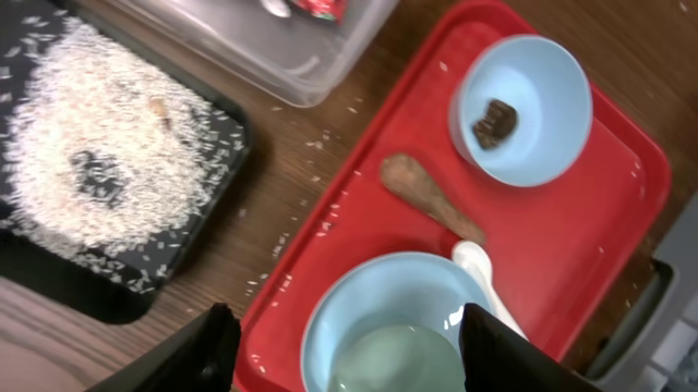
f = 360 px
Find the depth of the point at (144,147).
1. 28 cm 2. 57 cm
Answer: 1. 28 cm
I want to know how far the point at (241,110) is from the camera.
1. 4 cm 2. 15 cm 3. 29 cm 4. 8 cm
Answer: 3. 29 cm
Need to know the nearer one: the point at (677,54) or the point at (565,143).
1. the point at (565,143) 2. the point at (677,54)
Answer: 1. the point at (565,143)
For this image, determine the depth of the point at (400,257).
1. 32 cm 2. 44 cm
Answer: 1. 32 cm
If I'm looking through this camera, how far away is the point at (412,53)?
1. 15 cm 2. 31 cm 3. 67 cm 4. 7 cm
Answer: 2. 31 cm
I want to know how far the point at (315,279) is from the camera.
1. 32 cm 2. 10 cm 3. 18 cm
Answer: 1. 32 cm
